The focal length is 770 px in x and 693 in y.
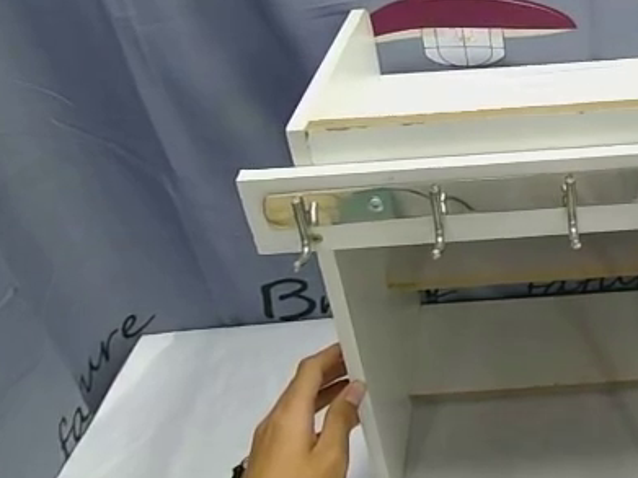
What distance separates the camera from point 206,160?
2.634 feet

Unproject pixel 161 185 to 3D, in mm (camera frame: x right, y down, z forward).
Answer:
(-147, -61, 820)

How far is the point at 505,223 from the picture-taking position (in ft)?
1.516

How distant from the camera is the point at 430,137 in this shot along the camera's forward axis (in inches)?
17.48

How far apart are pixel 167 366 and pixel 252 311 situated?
104 millimetres

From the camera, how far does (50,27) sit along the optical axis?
0.705 meters

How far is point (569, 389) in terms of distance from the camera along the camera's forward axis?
735 mm

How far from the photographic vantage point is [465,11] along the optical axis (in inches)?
25.90

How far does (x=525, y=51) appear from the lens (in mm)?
672

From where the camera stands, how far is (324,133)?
46.0 centimetres

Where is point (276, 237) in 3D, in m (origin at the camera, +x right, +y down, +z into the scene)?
(-0.024, -0.002, 0.494)

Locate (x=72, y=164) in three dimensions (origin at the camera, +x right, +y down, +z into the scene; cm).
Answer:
(-21.9, -8.0, 79.3)

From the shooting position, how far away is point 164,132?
2.558 feet
